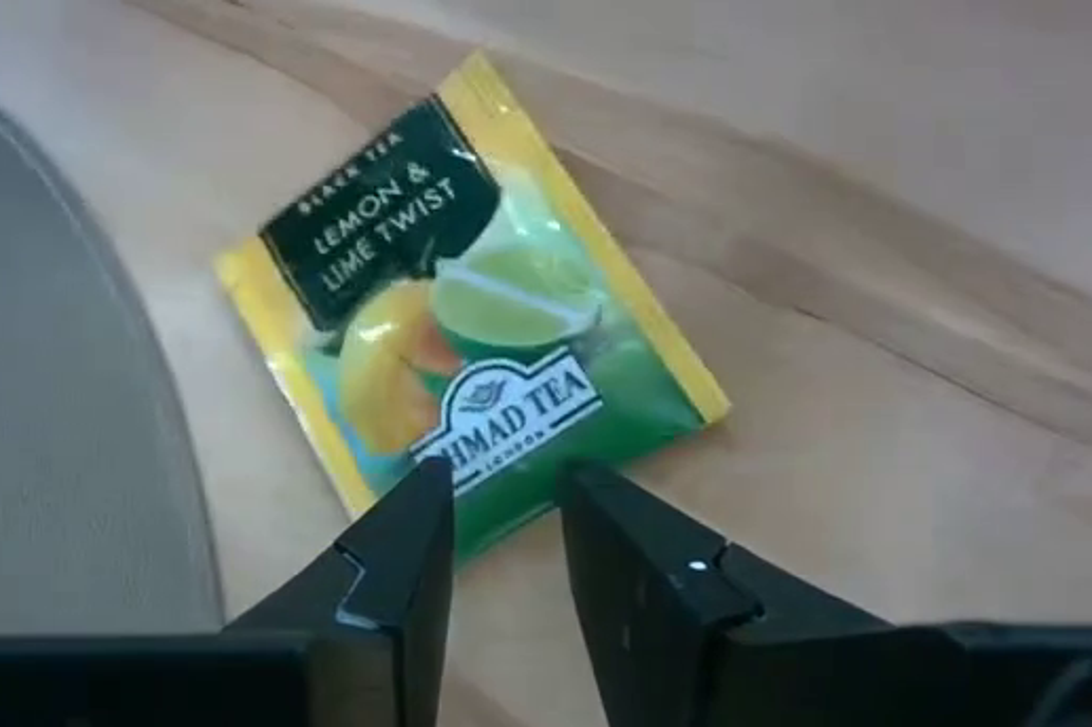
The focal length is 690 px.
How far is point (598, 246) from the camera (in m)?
0.120
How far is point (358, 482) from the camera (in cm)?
12.9
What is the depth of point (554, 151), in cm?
12.8
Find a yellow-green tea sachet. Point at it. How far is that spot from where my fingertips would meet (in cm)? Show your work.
Where the fingertips would meet: pixel (520, 494), depth ≈ 10.9 cm
Yellow-green tea sachet: pixel (469, 339), depth ≈ 12.4 cm
Ahead = object depth − fingertip depth = 12.4 − 10.9 = 1.5 cm
Right of the fingertips ≈ -0.8 cm
Down from the fingertips ≈ -2.5 cm
Total distance = √(ahead² + right² + down²) = √(1.5² + (-0.8)² + (-2.5)²) = 3.0 cm
